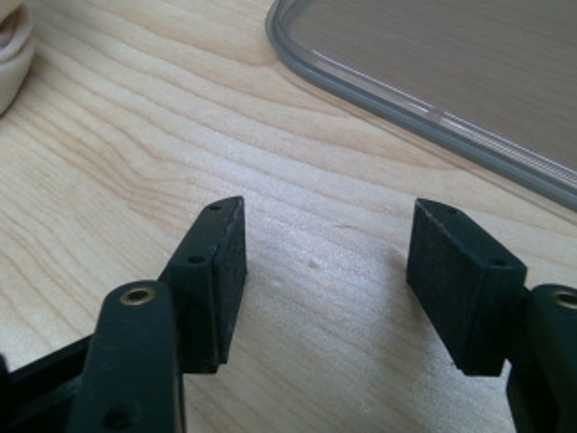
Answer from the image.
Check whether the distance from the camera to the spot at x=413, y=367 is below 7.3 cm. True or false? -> false
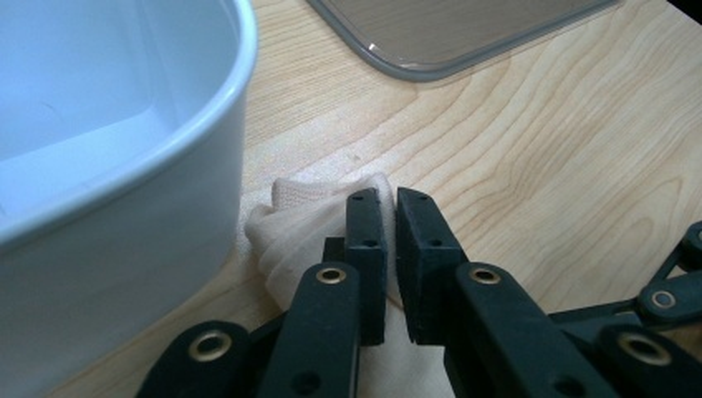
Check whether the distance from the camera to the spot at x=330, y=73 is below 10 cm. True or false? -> false
